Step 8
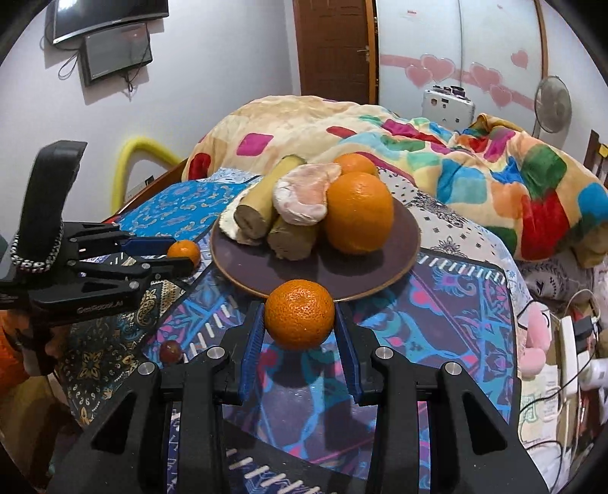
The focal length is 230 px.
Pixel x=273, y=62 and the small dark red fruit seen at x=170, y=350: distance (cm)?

around 260.6 cm

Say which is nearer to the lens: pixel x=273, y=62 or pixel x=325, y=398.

pixel x=325, y=398

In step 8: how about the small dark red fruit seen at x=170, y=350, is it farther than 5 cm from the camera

yes

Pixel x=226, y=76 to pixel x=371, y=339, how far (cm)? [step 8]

around 198.3 cm

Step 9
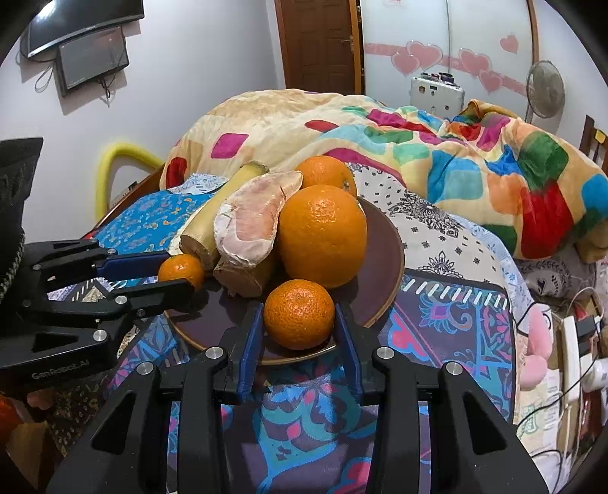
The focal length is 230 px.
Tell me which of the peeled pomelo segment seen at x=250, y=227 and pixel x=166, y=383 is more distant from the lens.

the peeled pomelo segment seen at x=250, y=227

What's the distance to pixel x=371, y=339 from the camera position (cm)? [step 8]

around 8.6 cm

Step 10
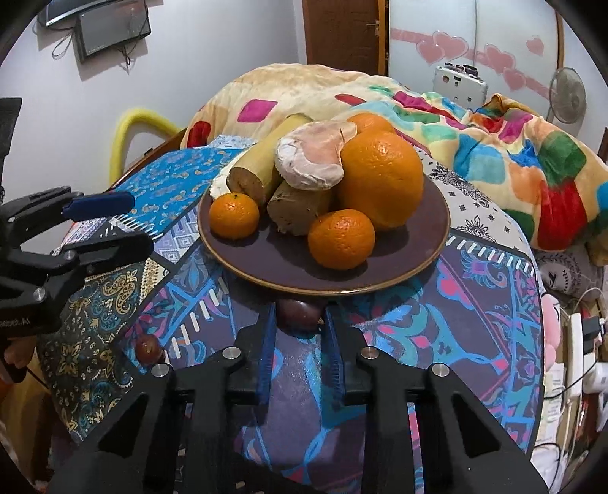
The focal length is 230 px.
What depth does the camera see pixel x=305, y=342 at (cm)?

around 11.6 cm

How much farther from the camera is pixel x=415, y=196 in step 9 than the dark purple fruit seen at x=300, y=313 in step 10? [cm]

14.6 cm

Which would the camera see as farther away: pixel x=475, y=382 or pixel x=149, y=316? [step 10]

pixel x=149, y=316

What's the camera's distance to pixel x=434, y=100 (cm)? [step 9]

around 106.1 cm

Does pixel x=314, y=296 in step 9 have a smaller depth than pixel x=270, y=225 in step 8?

yes

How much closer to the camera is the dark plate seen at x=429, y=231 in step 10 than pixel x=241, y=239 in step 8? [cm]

7.0 cm

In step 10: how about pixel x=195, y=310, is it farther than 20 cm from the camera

no

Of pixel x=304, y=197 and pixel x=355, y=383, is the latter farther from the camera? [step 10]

no

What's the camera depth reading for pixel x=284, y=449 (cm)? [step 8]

around 9.5 cm

